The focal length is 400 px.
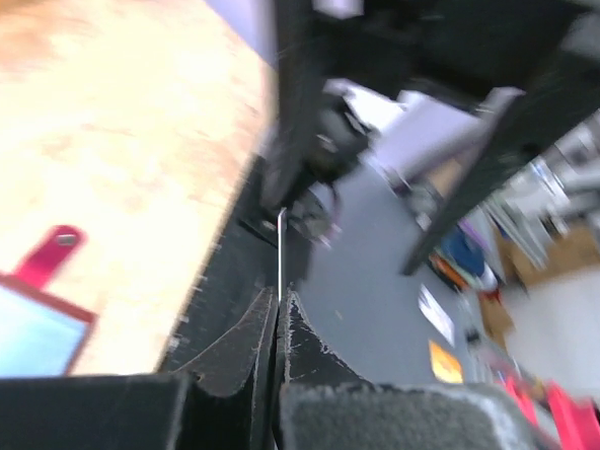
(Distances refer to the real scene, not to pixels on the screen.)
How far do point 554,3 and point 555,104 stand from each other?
3.0 centimetres

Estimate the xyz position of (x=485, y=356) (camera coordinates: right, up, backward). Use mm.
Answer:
(343, -242, -717)

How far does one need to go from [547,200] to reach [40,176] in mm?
1487

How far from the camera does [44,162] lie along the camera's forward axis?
0.319 metres

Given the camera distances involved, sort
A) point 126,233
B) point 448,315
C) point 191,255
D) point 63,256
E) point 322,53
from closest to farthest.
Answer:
1. point 322,53
2. point 63,256
3. point 126,233
4. point 191,255
5. point 448,315

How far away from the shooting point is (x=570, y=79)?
12.0 cm

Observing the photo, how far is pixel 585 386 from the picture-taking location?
2.169 meters

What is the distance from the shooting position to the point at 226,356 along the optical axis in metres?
0.084

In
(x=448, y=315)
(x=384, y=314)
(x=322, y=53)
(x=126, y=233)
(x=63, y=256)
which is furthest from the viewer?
(x=448, y=315)

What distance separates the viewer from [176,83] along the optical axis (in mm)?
489

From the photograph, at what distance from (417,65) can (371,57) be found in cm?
2.3

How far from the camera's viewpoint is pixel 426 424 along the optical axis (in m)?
0.030

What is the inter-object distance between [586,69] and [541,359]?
9.387 feet

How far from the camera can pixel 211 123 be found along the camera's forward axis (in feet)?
1.640

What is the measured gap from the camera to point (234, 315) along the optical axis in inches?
14.91

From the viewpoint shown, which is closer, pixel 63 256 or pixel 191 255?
pixel 63 256

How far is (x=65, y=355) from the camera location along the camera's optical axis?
262mm

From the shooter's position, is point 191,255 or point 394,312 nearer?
point 191,255

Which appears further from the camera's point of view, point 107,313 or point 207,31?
point 207,31

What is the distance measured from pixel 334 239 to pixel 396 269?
153 mm

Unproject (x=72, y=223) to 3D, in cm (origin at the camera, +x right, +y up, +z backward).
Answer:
(-18.1, 0.1, -31.2)

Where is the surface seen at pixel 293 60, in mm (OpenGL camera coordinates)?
(-3, 69, -167)

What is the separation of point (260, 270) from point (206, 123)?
0.200m
